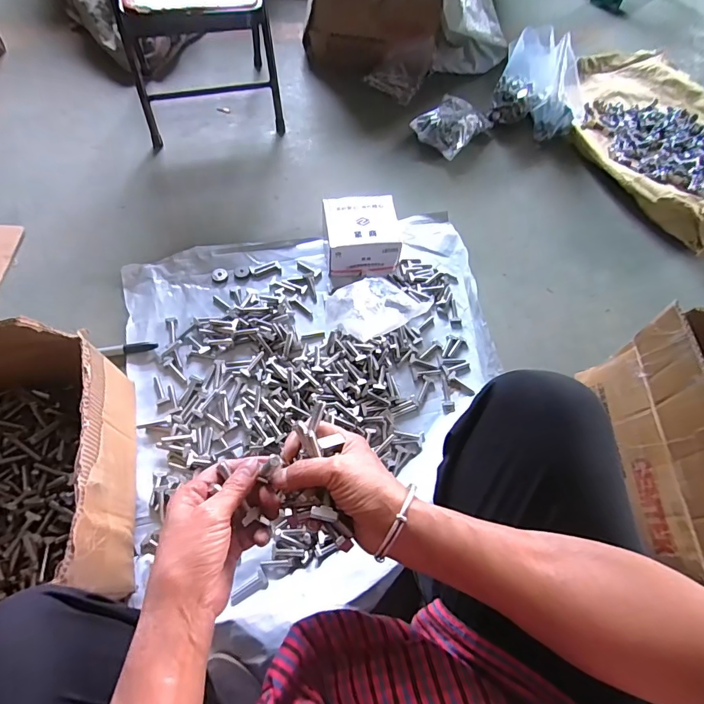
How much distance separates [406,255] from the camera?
3.047ft

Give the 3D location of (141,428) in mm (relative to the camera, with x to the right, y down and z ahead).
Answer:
(-352, 128, 698)

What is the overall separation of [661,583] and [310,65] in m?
1.423

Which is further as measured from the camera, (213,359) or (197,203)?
(197,203)

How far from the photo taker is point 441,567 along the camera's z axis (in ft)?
0.975

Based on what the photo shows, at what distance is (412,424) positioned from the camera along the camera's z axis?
0.741 metres

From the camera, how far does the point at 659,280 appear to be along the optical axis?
91.7cm

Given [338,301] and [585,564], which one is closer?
[585,564]

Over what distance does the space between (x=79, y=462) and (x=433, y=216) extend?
2.704ft

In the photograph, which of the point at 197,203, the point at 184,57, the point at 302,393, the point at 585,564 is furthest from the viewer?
the point at 184,57

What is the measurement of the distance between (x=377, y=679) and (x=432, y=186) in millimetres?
960

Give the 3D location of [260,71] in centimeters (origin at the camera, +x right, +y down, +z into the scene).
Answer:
(-26.3, -80.1, 119.2)

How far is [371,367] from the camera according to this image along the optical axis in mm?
750

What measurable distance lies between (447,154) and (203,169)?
60.0 cm

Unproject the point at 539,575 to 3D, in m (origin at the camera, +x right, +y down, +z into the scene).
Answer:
(0.122, 0.146, 0.273)

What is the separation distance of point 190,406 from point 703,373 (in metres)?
0.733

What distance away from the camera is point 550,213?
979 millimetres

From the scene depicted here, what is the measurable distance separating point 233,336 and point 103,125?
723 millimetres

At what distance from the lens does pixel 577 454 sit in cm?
34.0

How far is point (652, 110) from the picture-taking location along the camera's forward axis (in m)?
1.161

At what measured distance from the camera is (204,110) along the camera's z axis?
3.564 feet

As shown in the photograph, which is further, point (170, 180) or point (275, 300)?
point (170, 180)

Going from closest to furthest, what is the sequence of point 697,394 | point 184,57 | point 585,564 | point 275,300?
point 585,564 < point 697,394 < point 275,300 < point 184,57
